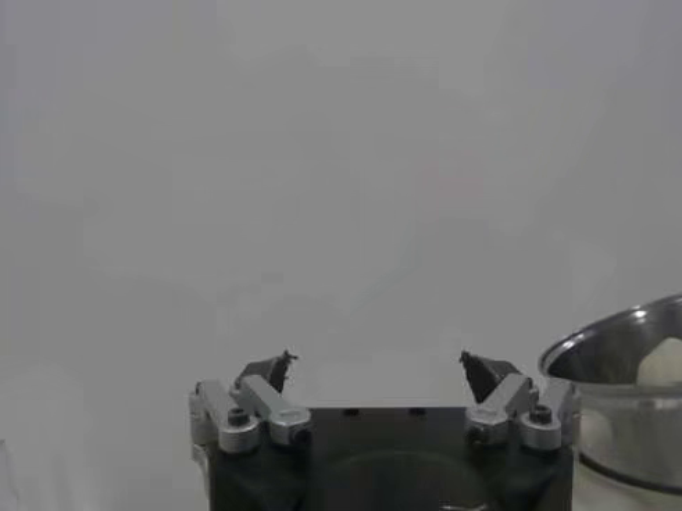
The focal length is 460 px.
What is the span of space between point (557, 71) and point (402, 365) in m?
0.51

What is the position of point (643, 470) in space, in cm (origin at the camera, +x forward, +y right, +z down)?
(29.7, 20.3, 14.4)

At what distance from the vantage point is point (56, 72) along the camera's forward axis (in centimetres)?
62.7

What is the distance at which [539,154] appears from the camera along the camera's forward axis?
682 mm

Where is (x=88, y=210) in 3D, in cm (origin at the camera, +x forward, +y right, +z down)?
(63.3, -34.7, -6.2)

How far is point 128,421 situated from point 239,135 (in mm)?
433

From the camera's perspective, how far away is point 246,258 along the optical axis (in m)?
0.65

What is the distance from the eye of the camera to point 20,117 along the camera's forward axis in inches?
24.54

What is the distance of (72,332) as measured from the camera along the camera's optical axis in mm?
636

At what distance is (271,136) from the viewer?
2.154 feet

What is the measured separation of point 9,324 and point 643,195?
3.063 ft

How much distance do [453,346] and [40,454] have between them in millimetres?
601

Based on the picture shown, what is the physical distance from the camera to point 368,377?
665mm

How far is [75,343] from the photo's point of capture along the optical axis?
2.090 feet

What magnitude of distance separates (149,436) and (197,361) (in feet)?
0.41

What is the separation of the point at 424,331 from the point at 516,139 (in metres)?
0.32

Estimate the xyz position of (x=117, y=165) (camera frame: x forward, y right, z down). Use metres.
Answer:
(0.636, -0.308, -0.123)

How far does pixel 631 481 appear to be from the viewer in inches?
12.08
